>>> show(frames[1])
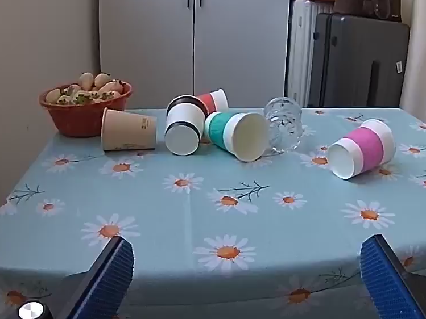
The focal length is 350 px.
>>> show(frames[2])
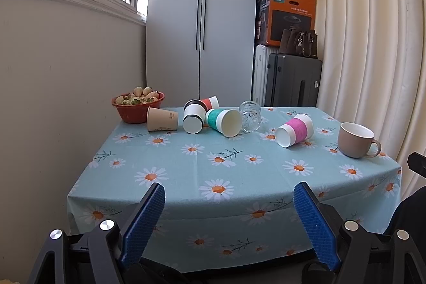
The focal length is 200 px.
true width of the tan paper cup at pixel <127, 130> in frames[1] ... 0.059 m
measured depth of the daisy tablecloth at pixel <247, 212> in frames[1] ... 0.405 m
